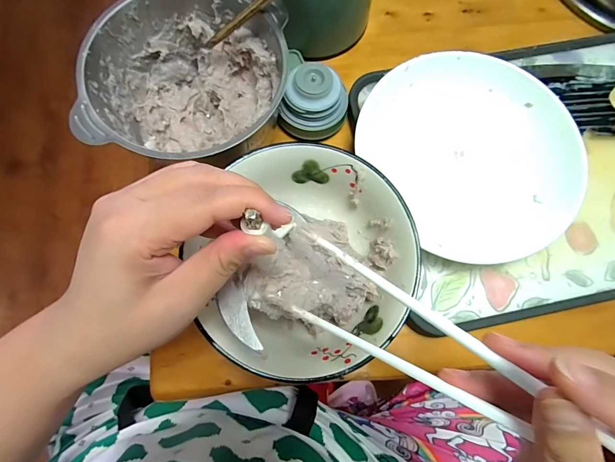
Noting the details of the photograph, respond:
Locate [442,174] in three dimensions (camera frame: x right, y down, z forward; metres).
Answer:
(0.137, -0.058, 0.356)

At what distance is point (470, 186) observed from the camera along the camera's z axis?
0.352m

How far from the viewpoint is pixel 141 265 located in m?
0.164

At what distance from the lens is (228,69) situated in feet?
1.215

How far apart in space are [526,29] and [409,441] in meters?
0.549

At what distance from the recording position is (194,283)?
7.07 inches

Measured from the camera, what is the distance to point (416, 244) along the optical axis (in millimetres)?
280

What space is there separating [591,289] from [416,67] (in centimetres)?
27.8

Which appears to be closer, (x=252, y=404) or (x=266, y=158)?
(x=266, y=158)

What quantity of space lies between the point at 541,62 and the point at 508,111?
9.8cm

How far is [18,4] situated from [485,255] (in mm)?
1972

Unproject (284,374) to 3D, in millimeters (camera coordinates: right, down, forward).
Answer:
(-17, 106, 260)

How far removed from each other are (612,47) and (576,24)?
49mm

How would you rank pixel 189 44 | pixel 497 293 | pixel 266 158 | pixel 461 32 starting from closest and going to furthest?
pixel 266 158
pixel 497 293
pixel 189 44
pixel 461 32

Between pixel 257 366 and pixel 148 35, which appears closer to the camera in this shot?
pixel 257 366

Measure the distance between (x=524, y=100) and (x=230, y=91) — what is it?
309mm

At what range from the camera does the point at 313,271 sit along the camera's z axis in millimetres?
265

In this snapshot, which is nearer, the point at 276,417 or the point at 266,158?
the point at 266,158

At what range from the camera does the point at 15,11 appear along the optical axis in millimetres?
1415

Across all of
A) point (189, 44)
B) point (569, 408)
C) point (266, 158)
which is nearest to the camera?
point (569, 408)

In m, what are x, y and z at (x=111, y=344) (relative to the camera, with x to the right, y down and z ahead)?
(-0.098, 0.057, 0.176)

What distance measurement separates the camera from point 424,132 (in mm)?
363

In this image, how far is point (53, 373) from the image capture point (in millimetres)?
183
